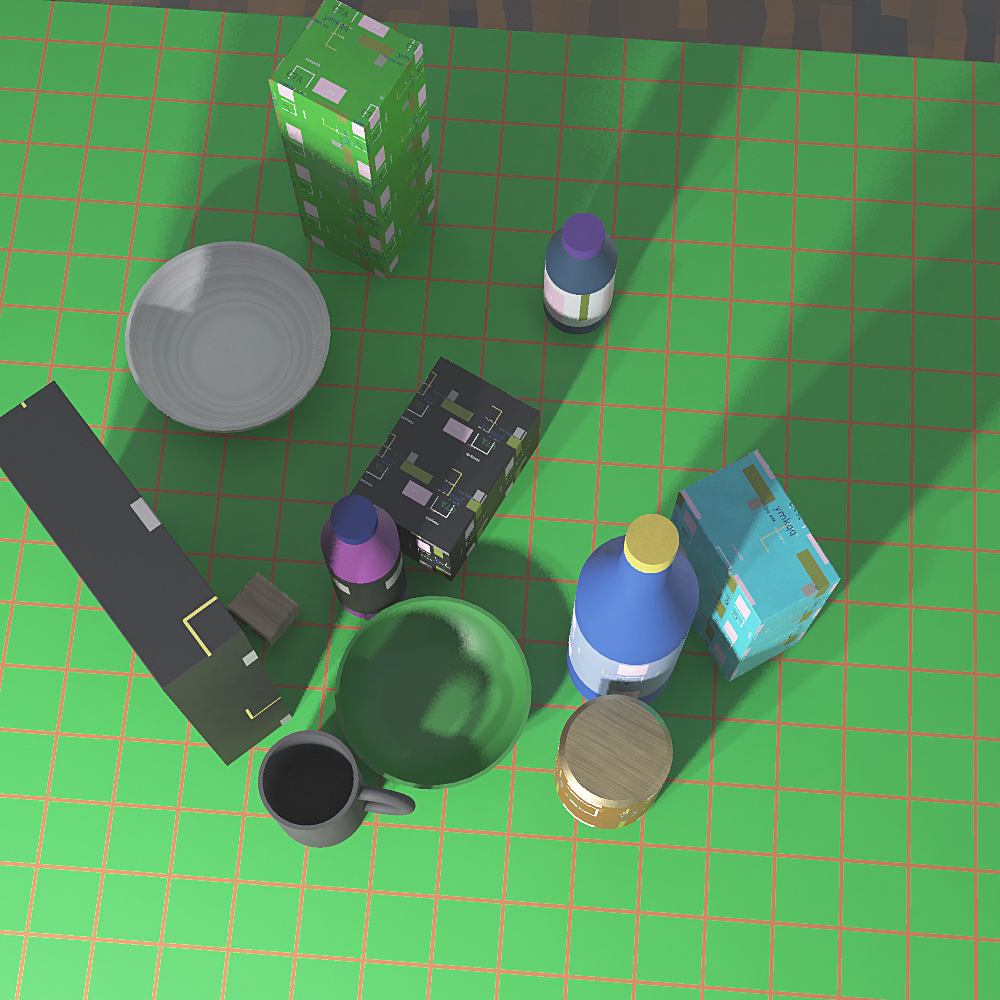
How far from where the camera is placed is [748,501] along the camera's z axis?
1.17m

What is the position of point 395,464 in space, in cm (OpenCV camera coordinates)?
(-7.3, -2.5, 128.7)

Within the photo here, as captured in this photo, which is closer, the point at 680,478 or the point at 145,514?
the point at 145,514

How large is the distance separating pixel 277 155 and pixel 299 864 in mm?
551

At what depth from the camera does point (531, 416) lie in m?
1.30

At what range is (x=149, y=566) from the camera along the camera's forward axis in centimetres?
106.8

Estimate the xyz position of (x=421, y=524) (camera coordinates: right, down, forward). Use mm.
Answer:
(-54, 17, 1273)

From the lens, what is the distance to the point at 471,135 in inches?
56.93

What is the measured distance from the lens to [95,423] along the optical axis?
1372 millimetres

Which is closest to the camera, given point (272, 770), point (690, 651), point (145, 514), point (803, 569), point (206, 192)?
point (145, 514)

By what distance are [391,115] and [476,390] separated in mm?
204

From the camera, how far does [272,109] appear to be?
1.45 meters

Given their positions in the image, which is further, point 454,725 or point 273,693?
point 454,725

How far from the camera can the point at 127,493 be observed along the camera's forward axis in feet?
3.55

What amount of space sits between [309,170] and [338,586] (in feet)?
0.97

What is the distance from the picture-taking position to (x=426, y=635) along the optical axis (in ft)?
4.31

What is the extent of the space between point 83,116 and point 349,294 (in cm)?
26.4
